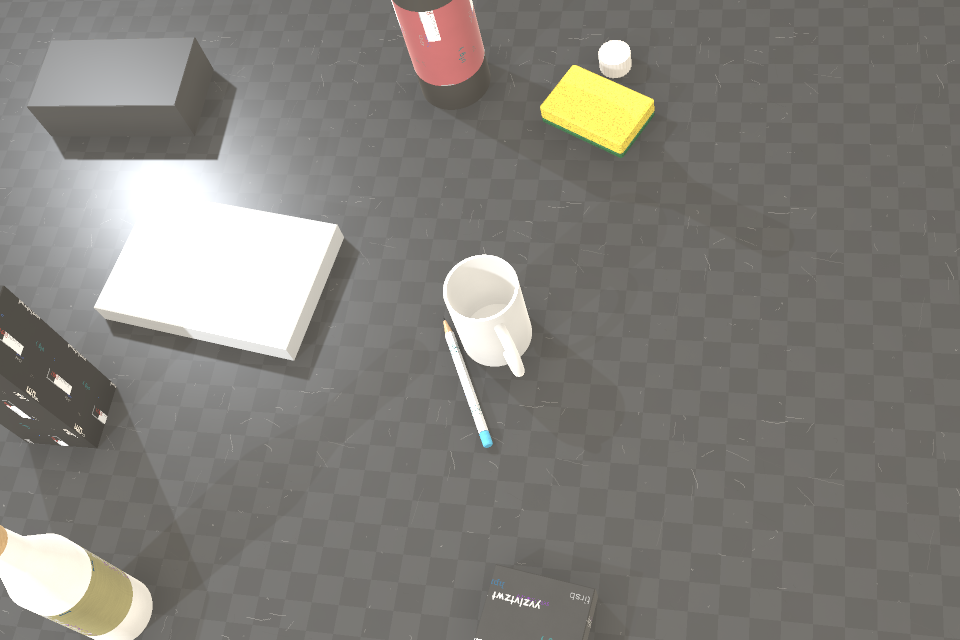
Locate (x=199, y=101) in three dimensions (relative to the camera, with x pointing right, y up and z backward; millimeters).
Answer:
(-311, 242, -1251)

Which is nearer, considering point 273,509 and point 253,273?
point 273,509

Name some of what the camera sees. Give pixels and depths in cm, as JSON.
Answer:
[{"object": "cap", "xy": [614, 58], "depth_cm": 116.7}, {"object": "box", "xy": [122, 87], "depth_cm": 121.9}]

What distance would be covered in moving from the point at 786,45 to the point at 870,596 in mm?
568

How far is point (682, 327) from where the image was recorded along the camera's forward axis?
3.405 feet

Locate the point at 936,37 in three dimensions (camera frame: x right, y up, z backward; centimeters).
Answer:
(46.0, 28.5, -113.7)

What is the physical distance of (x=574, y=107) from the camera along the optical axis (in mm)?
1143

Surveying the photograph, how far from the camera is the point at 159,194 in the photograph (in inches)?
46.49

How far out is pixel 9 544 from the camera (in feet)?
2.68

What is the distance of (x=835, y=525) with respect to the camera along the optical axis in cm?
93.2

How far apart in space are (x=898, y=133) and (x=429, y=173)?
1.524 feet

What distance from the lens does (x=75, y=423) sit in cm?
104.4

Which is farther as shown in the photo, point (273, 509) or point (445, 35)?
point (445, 35)

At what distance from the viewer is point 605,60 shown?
1.17m

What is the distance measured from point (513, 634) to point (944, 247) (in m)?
0.52

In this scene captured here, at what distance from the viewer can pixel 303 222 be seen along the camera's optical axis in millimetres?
1133

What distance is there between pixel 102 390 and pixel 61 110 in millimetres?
341

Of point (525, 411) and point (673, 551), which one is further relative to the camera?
point (525, 411)
